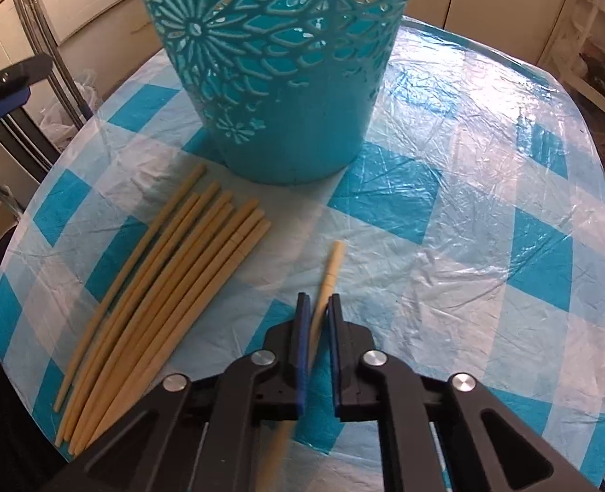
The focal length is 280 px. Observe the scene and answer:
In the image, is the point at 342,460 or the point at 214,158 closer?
the point at 342,460

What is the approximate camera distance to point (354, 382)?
7.4cm

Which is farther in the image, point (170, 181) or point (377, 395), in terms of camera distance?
point (170, 181)

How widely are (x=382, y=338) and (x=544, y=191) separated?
161mm

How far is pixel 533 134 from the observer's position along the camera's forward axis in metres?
0.166

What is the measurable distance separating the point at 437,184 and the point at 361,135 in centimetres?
5.4

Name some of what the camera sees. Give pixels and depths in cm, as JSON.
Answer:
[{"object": "single chopstick", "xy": [327, 281], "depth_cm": 13.3}, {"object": "blue-and-white checked table", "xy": [481, 212], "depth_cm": 14.3}, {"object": "teal cut-out basket", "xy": [279, 50], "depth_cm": 7.6}]

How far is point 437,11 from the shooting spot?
24.99 inches

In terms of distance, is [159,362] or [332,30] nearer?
[332,30]

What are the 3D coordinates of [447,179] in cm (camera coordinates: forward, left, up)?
(15.3, -8.8, 4.0)

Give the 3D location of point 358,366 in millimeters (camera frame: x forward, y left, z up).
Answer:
(78, -16, -36)

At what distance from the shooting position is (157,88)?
8.23 inches

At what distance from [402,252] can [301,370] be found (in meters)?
0.084

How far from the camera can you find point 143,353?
12.0cm

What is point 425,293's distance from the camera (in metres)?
0.127

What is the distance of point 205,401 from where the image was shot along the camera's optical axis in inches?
2.69

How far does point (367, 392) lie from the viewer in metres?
0.071

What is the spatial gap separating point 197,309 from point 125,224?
78 mm
